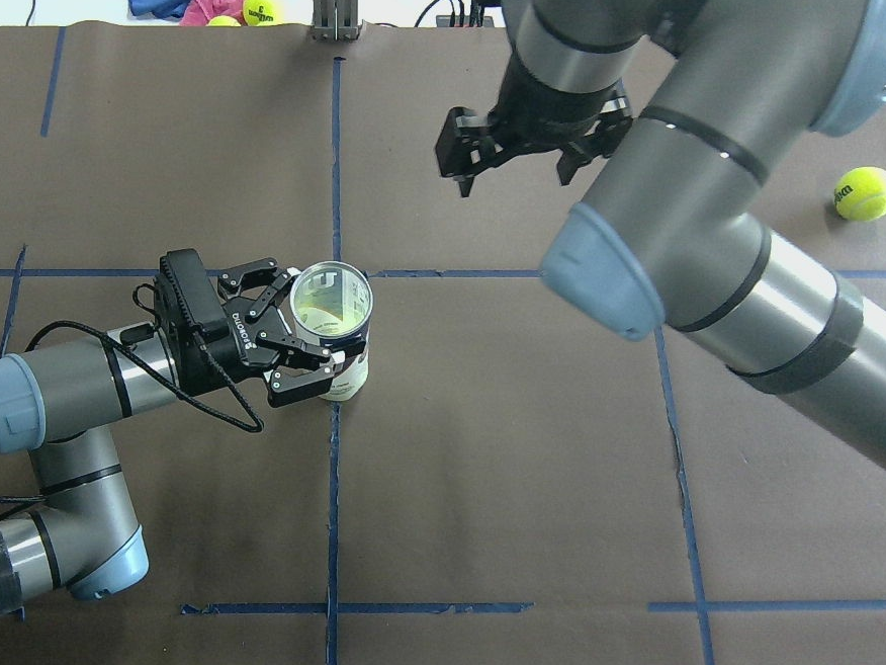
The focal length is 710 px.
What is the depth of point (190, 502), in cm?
79.5
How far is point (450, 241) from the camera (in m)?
0.914
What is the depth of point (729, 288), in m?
0.373
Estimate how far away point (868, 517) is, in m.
0.792
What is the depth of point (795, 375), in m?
0.394
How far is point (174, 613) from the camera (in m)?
0.756
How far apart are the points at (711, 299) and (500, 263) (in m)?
0.533
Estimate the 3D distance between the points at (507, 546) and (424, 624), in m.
0.125
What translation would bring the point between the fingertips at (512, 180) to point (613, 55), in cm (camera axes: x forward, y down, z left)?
-21.0, -2.3, -1.4
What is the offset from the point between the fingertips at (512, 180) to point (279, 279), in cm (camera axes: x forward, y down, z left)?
3.6, 8.5, 21.4
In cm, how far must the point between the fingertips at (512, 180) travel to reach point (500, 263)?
27.0
